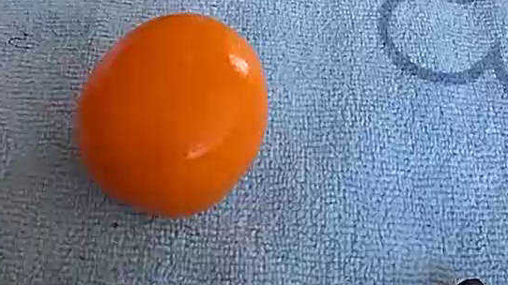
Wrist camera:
<question>Measure the width of the smooth orange seen at x=173, y=108 from the image.</question>
<answer>Approx. 3.6cm</answer>
<question>The smooth orange seen at x=173, y=108 is how far from the camera?</question>
<answer>Approx. 10.4cm</answer>
